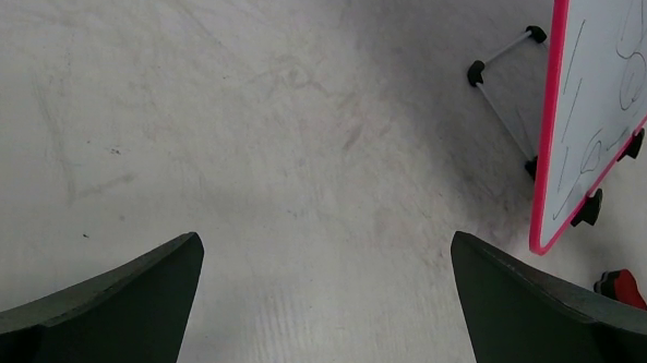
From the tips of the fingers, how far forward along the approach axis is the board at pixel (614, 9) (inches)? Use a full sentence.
The approach-axis offset between the TCP and the board at pixel (614, 9) is 7.5 in.
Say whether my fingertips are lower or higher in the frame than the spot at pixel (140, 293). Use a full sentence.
In the frame, the fingertips appear higher than the spot at pixel (140, 293).
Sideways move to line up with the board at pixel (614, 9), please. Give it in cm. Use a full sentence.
The arm's lateral step to align the jaws with the board at pixel (614, 9) is 18.9 cm to the right.
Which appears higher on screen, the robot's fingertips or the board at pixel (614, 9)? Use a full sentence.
The board at pixel (614, 9) is higher in the image.
